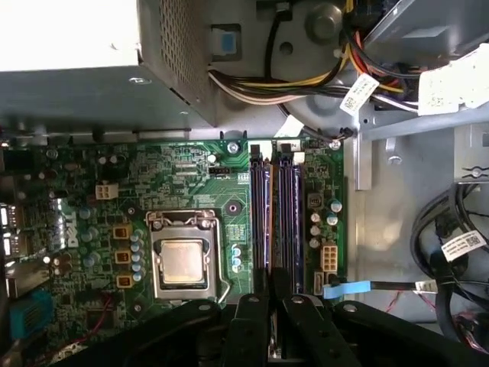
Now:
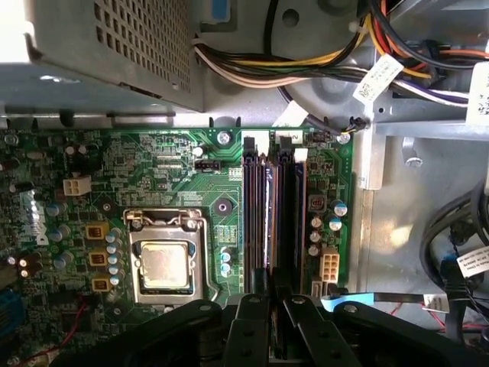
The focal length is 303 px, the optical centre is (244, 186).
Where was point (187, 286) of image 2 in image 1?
[202, 281]
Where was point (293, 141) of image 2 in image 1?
[292, 149]
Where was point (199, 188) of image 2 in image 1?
[212, 192]
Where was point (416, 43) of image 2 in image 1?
[390, 66]
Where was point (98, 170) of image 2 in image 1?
[124, 178]
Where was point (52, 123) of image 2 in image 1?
[85, 140]
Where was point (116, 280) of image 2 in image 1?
[138, 277]
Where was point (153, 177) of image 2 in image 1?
[172, 183]
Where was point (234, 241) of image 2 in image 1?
[244, 239]
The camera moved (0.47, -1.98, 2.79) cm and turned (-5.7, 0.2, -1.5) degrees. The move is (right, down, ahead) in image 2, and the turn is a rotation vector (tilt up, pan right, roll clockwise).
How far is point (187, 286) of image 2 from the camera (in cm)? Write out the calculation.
Same point in image 1: (202, 281)
Lens distortion: small
Corrected for the turn = (202, 281) rotated by (5.7, -0.2, 1.5) degrees = (200, 248)
Shift in y = 248 - 286 = -38 px
Pixels from centre = 248 - 186 = 62 px
Depth = (focal length × move down - pixels from centre × move ahead) / shift = (303 × (-1.98) - 62 × 2.79) / (-38) = (-599.94 - 172.98) / (-38) = -772.92 / (-38) = 20.3 cm
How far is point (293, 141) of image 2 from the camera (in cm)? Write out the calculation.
Same point in image 1: (292, 149)
Lens distortion: small
Corrected for the turn = (292, 149) rotated by (5.7, -0.2, 1.5) degrees = (293, 119)
Shift in y = 119 - 141 = -22 px
Pixels from centre = 119 - 186 = -67 px
Depth = (focal length × move down - pixels from centre × move ahead) / shift = (303 × (-1.98) - (-67) × 2.79) / (-22) = (-599.94 - (-186.93)) / (-22) = -413.01 / (-22) = 18.8 cm
